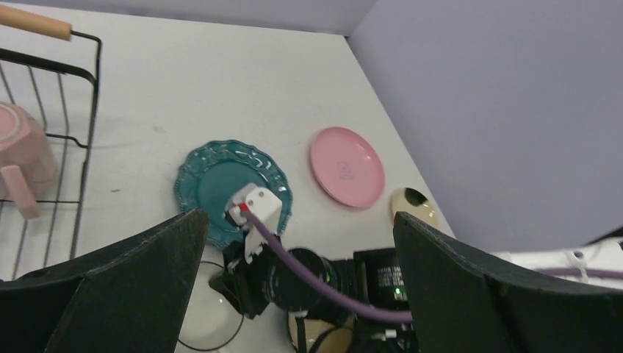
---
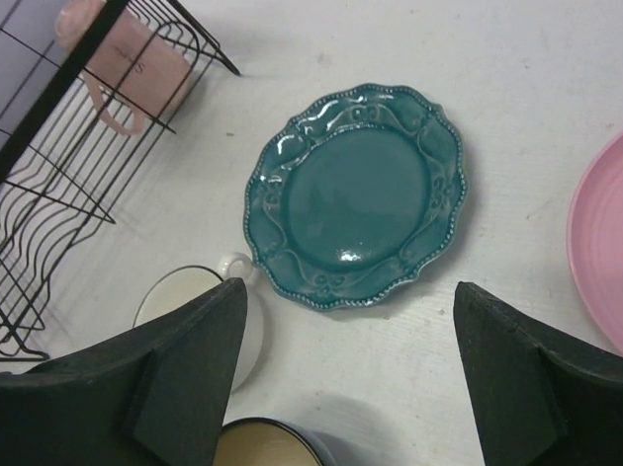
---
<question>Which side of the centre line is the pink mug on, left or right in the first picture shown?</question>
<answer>Left.</answer>
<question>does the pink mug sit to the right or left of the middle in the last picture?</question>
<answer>Left.</answer>
